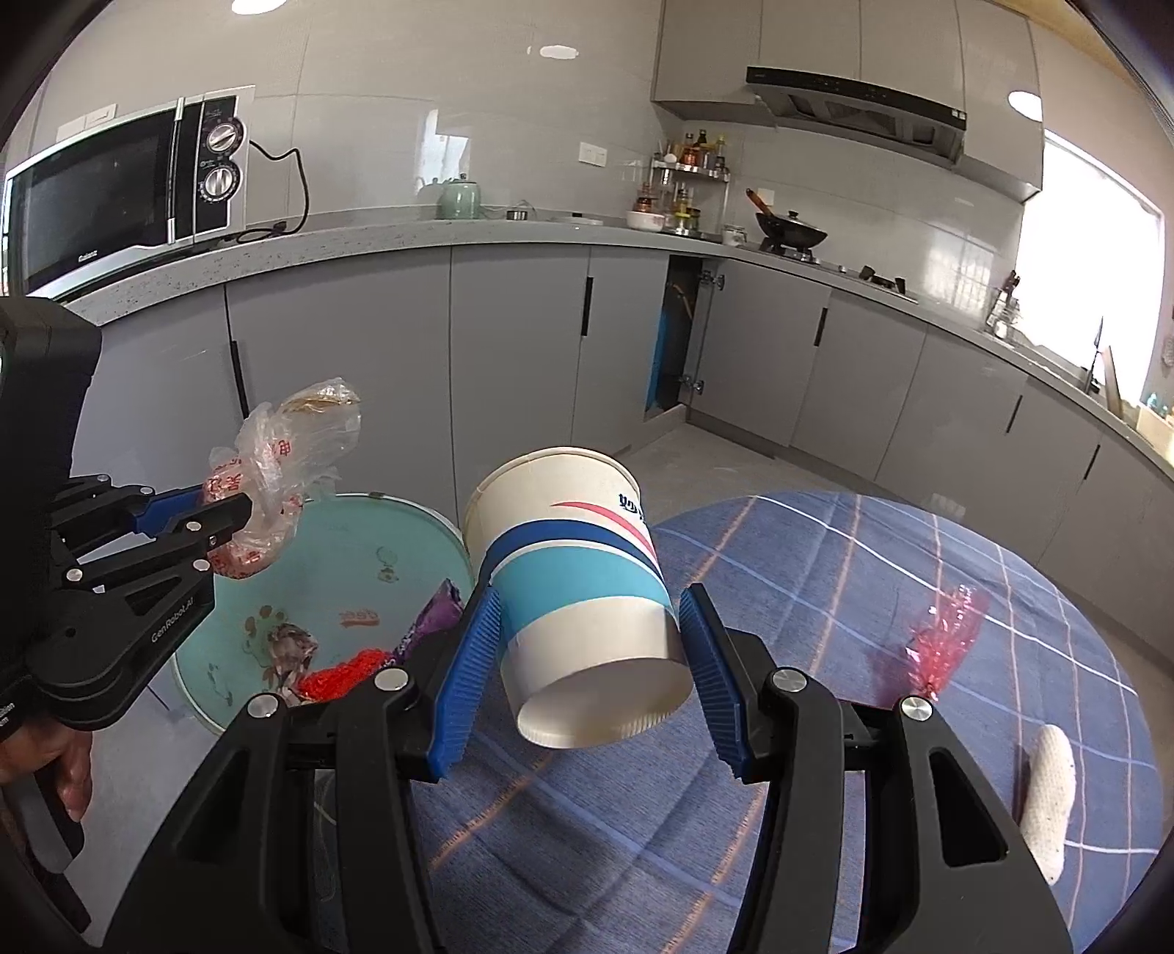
What does the paper cup @ (x=593, y=657) measure across?
Options: 47 millimeters | 27 millimeters
Answer:
47 millimeters
For this image, determine the depth of the paper cup @ (x=593, y=657).
Options: 170 millimeters | 99 millimeters
Answer:
99 millimeters
I'd like the distance from the camera to the blue plaid cloth @ (x=625, y=846).
Options: 246 millimeters | 73 millimeters | 453 millimeters | 134 millimeters
Answer:
134 millimeters
